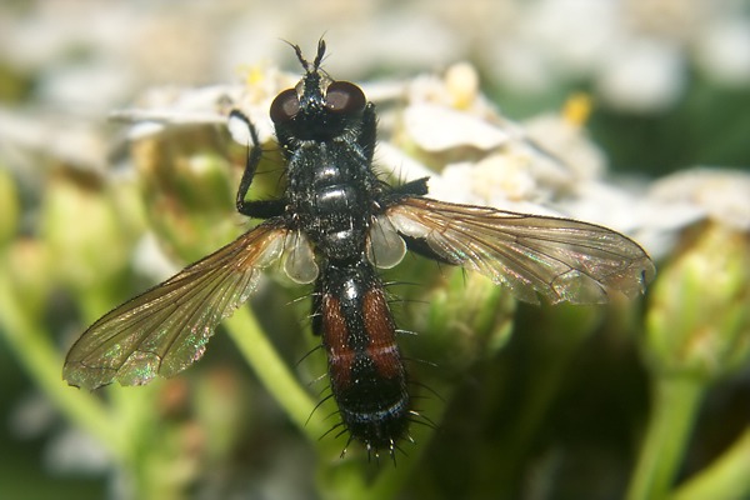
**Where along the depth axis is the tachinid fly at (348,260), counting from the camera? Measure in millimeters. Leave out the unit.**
42

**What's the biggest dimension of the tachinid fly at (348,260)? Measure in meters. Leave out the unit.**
0.013

